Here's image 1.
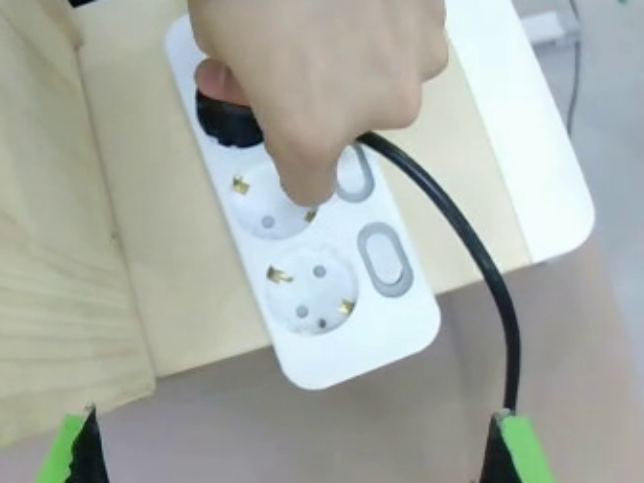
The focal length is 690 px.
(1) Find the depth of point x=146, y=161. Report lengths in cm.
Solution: 33.8
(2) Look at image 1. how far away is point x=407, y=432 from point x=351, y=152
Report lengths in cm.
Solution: 15.4
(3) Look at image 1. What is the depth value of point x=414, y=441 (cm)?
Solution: 36.5
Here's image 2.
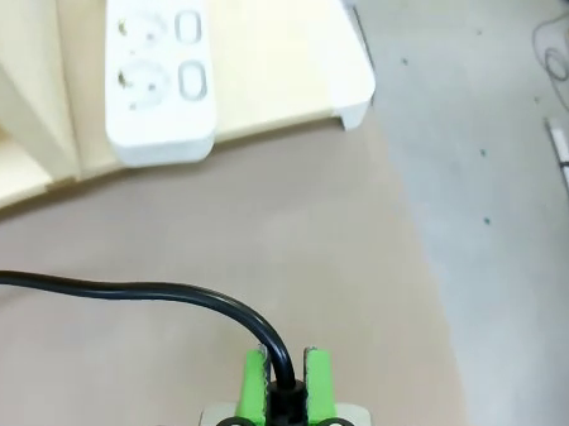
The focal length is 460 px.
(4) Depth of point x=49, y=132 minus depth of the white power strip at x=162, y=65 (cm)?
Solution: -7.0
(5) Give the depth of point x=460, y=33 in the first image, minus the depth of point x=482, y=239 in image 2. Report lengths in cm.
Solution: -108.2
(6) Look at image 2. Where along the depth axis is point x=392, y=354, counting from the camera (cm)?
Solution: 36.1
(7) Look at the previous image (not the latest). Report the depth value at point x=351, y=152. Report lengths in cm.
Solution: 32.5
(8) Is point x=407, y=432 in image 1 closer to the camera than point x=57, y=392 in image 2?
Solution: nope
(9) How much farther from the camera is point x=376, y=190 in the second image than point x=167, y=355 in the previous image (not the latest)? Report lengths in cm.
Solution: 6.6
